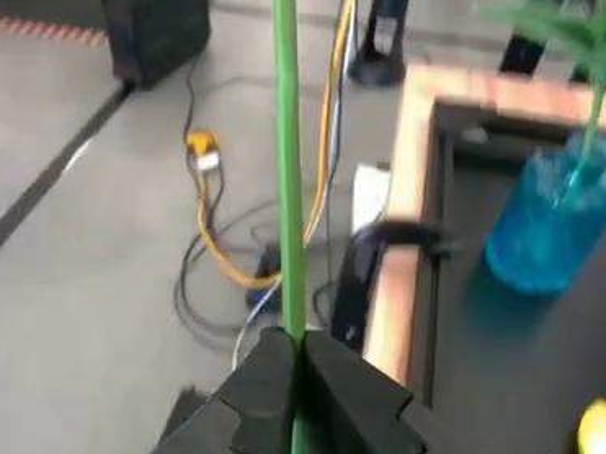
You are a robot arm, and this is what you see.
Tell me the width of the blue vase at (569, 195) in the real world. (Unit: m) Answer in a sentence.
Answer:
The estimated width of the blue vase at (569, 195) is 0.062 meters.
Is the blue vase at (569, 195) farther from the camera than the broad leaf at (556, 28), or is it the other way around? Answer in a sentence.
Answer:
Given the blue vase at (569, 195) and the broad leaf at (556, 28), the farther one from the lens is the blue vase.
Measure longest side of the blue vase at (569, 195). (Unit: m) Answer in a sentence.
Answer:
End to end, the blue vase at (569, 195) spans about 0.115 meters.
